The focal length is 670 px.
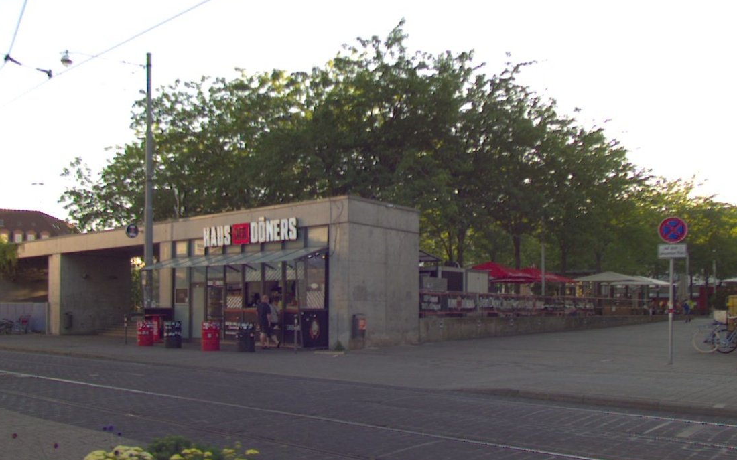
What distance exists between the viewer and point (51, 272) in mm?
32511

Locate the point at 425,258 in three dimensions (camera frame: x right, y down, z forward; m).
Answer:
(2.16, 1.08, 26.24)

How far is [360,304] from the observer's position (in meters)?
20.9

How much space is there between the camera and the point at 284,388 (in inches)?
449

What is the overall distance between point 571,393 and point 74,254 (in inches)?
1117

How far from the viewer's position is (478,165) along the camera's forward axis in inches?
1297

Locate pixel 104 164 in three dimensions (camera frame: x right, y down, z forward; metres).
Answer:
(-17.00, -4.12, 42.48)

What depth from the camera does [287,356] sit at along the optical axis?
60.0ft

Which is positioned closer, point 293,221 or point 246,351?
point 246,351

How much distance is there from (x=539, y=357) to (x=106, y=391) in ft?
37.9

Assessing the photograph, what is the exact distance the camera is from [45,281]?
39.3 metres

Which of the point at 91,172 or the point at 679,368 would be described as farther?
the point at 91,172

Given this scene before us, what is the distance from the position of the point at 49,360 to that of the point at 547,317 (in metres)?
23.5

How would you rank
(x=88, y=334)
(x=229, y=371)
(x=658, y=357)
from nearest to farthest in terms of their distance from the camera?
(x=229, y=371), (x=658, y=357), (x=88, y=334)

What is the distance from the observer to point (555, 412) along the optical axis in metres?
9.06

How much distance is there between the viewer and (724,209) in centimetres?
6575

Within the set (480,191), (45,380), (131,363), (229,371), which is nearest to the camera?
(45,380)

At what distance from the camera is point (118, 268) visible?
113ft

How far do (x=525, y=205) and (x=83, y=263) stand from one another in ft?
71.2

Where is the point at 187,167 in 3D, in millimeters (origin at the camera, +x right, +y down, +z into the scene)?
(-8648, -2906, 31800)

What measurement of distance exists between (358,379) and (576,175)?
33.4 metres

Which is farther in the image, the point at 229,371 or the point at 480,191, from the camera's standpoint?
the point at 480,191

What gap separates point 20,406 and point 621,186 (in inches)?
1669
